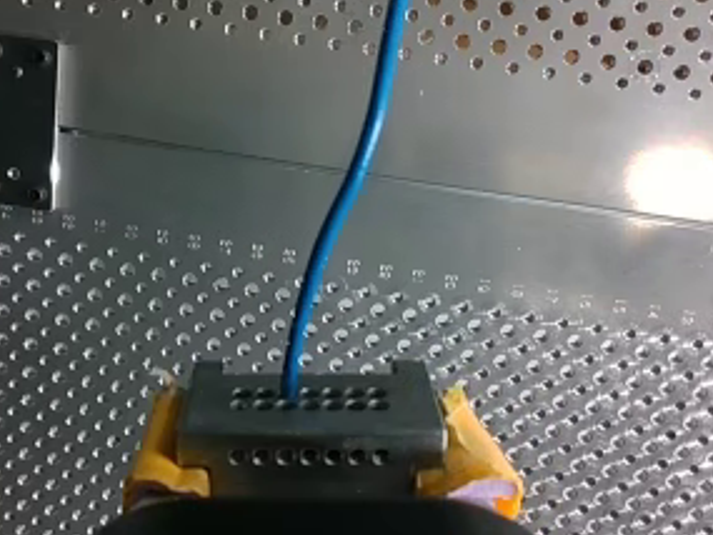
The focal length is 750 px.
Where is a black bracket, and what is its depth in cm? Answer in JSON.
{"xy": [13, 61], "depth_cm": 44.4}
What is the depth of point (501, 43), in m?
0.421
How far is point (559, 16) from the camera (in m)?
0.411
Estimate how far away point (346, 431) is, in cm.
12.3
